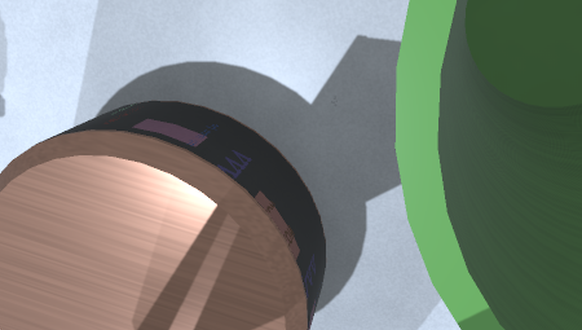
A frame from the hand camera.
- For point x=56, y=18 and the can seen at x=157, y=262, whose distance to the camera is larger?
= point x=56, y=18
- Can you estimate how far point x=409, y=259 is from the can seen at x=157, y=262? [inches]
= 2.7
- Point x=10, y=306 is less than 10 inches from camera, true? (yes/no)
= Yes
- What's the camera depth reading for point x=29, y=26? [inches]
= 5.3
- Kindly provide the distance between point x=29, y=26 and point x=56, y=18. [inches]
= 0.4
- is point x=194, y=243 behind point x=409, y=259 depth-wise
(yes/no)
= No
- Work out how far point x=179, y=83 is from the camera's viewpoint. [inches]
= 5.1
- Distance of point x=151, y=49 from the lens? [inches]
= 5.0
